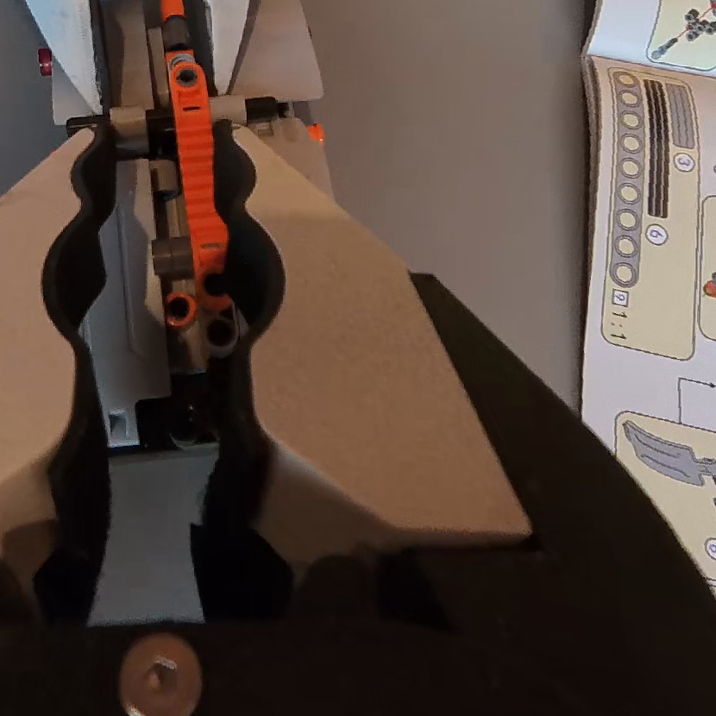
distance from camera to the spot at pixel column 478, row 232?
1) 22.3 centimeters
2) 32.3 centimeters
1

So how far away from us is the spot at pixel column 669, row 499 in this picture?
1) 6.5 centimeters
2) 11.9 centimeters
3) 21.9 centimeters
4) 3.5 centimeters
3

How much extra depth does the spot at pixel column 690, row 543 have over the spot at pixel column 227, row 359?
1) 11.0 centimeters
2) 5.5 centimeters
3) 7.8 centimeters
3

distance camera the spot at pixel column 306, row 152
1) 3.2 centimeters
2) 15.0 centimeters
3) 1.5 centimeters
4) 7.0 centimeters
2

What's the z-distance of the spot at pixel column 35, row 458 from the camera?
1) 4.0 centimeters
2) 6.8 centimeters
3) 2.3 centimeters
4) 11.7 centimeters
2

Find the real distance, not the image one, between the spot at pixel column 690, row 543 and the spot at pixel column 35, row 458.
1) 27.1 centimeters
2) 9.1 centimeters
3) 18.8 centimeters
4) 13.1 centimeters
3

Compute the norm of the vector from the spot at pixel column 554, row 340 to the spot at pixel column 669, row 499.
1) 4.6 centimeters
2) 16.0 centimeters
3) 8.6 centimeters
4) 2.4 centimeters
1

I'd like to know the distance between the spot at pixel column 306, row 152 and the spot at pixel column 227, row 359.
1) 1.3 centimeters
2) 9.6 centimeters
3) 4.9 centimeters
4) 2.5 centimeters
3

